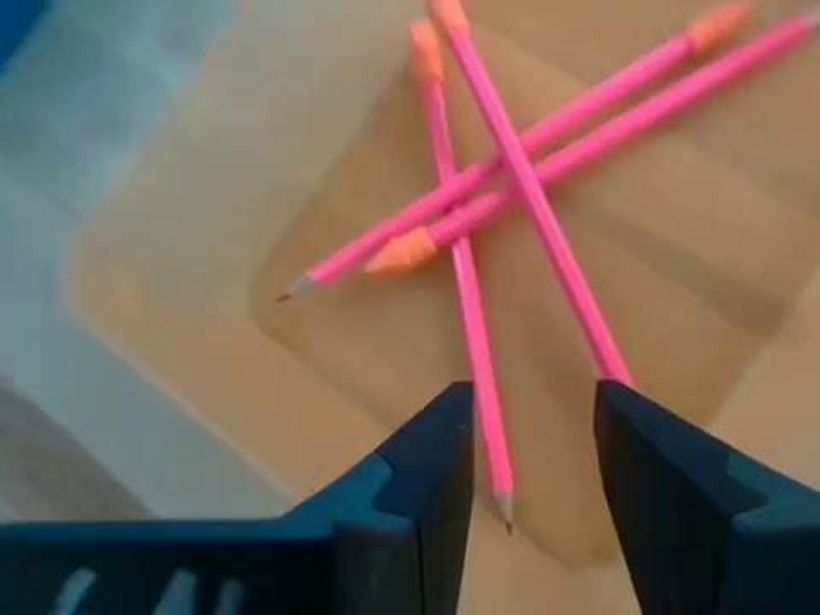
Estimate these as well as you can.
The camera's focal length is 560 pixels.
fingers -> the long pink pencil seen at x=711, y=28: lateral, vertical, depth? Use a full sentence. The gripper-frame move from the fingertips to the long pink pencil seen at x=711, y=28 is 0.066 meters to the right, 0.080 meters up and 0.117 meters forward.
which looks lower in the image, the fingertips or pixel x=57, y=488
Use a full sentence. In the image, pixel x=57, y=488 appears lower than the fingertips.
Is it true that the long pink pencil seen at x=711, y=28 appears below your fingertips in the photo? No.
